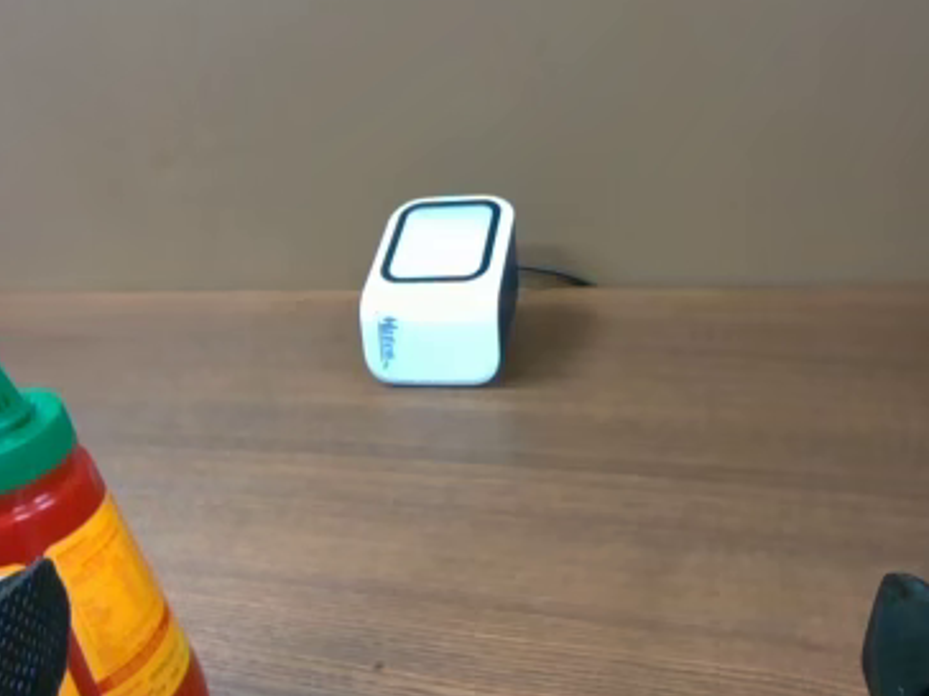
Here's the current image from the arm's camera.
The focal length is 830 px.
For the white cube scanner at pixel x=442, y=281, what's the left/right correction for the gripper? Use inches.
left 0.7 in
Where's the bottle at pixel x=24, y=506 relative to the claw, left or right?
left
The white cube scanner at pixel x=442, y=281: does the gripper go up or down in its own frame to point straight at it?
down
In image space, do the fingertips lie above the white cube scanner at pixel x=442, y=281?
no
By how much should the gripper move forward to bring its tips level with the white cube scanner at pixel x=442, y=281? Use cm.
40.4 cm
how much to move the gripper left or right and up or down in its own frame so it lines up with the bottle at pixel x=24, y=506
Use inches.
left 4.7 in and down 2.7 in
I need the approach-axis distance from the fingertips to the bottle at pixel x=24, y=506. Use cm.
10.5 cm
